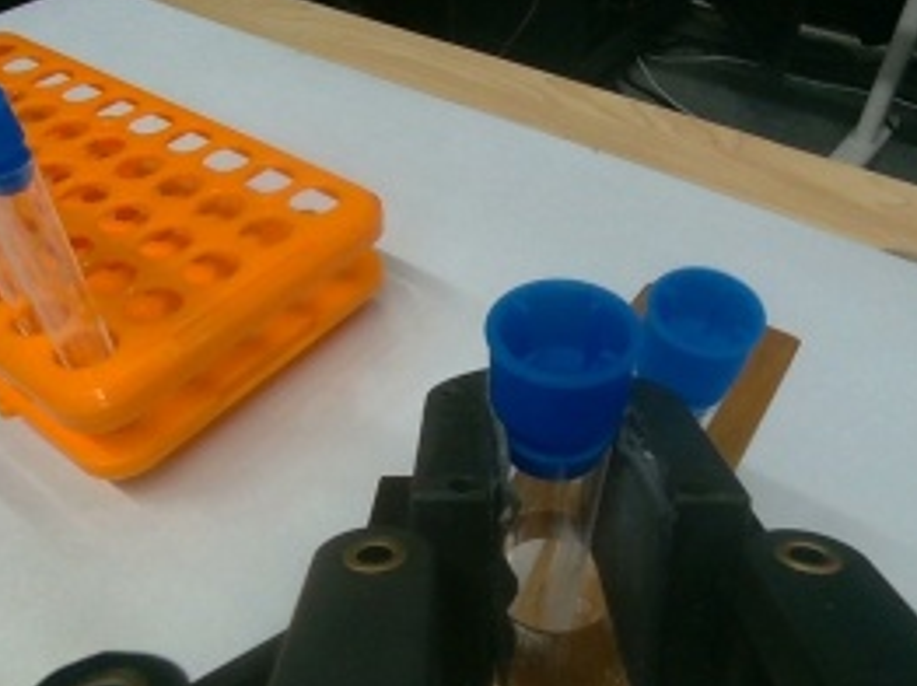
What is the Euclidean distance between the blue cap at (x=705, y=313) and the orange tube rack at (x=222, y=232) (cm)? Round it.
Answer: Approximately 19 centimetres.
